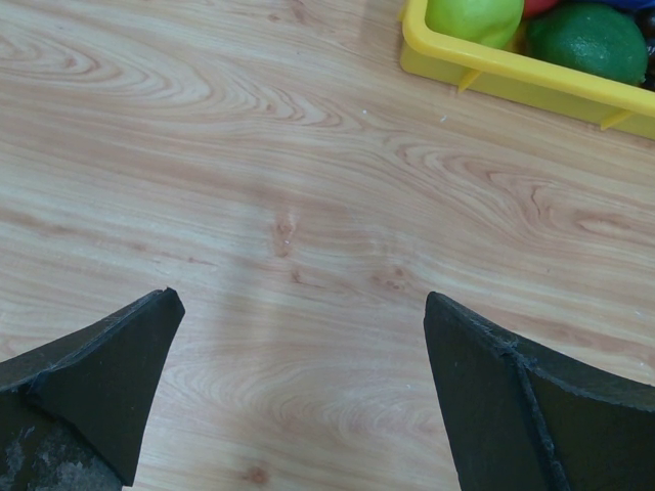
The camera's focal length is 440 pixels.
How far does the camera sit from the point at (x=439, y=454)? approx. 32.7 cm
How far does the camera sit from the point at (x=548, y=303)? approx. 35.7 cm
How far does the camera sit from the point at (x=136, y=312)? approx. 11.5 cm
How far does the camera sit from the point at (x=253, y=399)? approx. 30.8 cm
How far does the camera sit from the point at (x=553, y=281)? approx. 36.0 cm
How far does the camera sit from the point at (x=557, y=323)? approx. 35.6 cm
